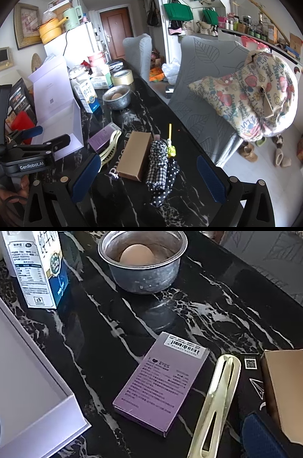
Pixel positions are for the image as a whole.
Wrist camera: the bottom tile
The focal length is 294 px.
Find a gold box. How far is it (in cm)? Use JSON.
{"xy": [299, 401], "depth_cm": 19.4}
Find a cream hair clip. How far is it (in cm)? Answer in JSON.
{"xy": [209, 422], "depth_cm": 21.1}
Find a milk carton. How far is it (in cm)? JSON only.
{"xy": [36, 254], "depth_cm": 27.5}
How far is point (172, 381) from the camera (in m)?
0.242
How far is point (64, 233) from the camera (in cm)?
44.5
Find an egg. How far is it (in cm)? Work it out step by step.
Position in the image: (143, 254)
Opposite edges: (121, 255), (154, 255)
Apparent size = 154 − 121 = 33 px
True size ≈ 3.9 cm
Distance from the camera = focal length × true size / apparent size = 294 × 3.9 / 33 = 34.7 cm
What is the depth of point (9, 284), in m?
0.372
